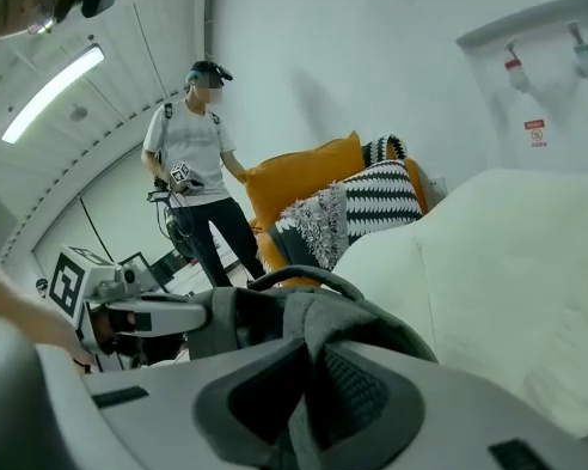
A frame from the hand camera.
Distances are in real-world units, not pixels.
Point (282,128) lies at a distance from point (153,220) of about 234 cm.
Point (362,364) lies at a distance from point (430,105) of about 76 cm.
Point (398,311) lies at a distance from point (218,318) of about 27 cm.
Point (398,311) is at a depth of 25 cm.
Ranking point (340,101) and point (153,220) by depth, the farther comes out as point (153,220).
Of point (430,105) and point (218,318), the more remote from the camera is point (430,105).
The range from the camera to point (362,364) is 7 cm.
